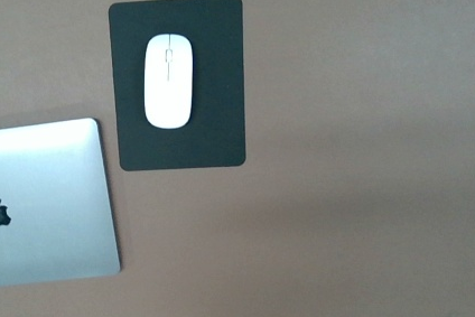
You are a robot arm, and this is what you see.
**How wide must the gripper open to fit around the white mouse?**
It measures about 2.2 inches.

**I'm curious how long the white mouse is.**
I'd put the white mouse at 4.4 inches.

